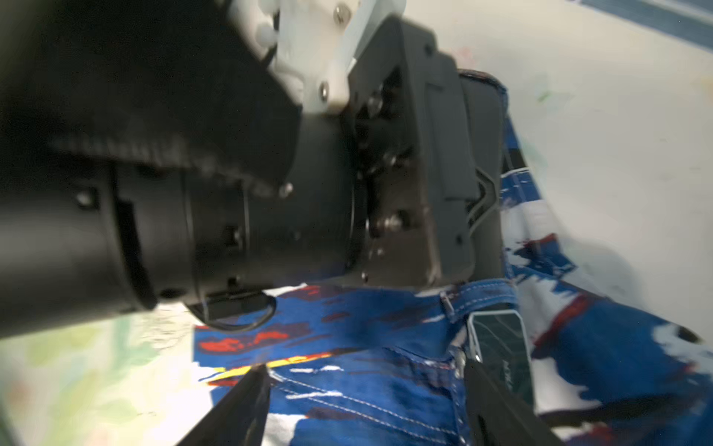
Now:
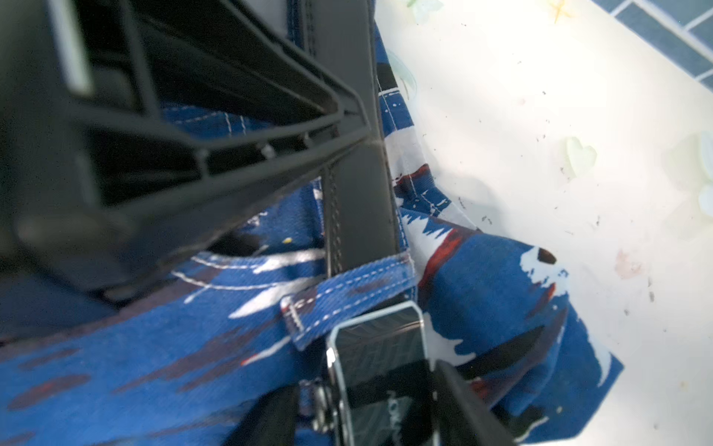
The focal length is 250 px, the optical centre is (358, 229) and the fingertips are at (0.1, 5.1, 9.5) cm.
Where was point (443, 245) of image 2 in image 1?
[571, 305]
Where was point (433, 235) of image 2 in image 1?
[560, 295]
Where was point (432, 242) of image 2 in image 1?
[559, 300]
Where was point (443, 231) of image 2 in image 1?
[571, 293]
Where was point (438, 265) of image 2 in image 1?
[565, 321]
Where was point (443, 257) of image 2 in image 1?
[570, 315]
